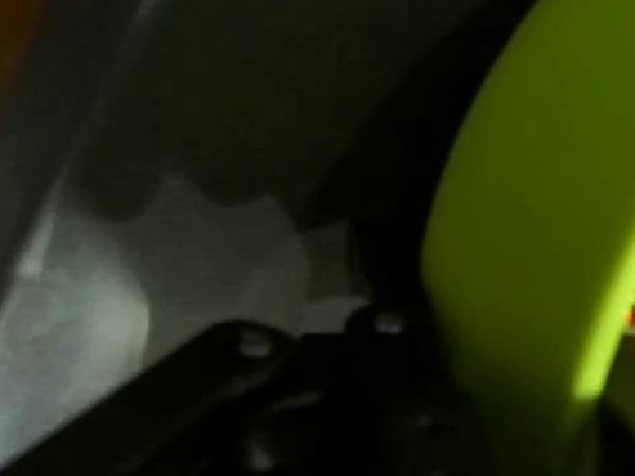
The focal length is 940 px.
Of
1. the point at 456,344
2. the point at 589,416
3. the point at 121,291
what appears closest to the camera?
the point at 589,416

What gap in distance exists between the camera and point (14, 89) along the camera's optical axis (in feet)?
0.53

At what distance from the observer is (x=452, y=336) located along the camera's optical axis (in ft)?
0.45

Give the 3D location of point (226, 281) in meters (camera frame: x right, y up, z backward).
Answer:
(-0.017, -0.008, -0.170)

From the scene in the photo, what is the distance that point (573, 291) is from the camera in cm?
11.7

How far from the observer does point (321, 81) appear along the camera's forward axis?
165 millimetres

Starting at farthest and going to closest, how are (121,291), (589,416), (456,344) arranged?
(121,291), (456,344), (589,416)

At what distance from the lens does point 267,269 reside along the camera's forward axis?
174 mm

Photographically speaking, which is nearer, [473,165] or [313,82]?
[473,165]

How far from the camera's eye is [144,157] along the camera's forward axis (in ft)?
0.50

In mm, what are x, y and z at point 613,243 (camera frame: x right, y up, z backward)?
(35, -1, -113)

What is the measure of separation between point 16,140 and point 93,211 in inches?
0.71

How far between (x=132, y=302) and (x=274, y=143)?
0.04 metres

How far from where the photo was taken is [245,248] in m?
0.17

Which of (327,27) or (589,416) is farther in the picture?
(327,27)

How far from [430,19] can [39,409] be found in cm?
10.4

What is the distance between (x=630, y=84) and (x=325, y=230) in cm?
7.3

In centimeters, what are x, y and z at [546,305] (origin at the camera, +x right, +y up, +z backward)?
(2.9, -0.8, -12.1)

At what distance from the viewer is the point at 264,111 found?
0.529 feet

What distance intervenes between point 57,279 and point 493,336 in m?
0.07

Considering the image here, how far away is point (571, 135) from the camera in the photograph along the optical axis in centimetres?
12.4

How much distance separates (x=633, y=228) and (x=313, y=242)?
0.249 feet
